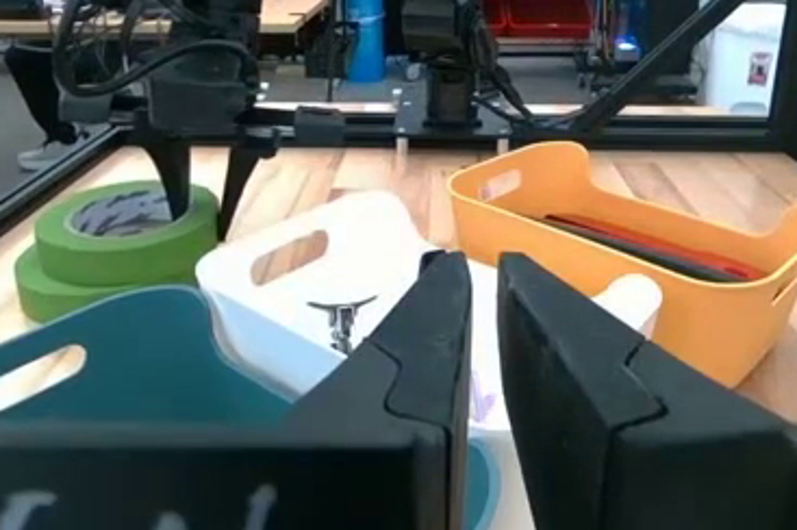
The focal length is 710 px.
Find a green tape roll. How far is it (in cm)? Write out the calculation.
Location: (109, 237)
Opposite edges: (35, 234), (216, 234)
Size in the image = 216 - 35 = 181 px
Physical size ~ 11.1 cm
Depth = focal length * physical size / size in the image = 710 * 11.1 / 181 = 43.5 cm
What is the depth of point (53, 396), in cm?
30.0
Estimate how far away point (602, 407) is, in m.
0.063
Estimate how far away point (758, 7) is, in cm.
346.9
